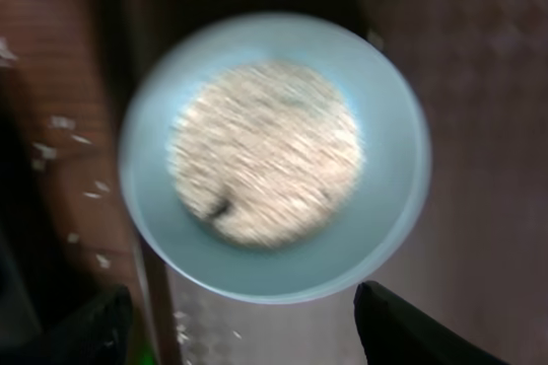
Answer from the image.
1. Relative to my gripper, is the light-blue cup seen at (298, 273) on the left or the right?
Right.
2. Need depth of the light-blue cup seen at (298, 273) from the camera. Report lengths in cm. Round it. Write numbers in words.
Seventeen centimetres.
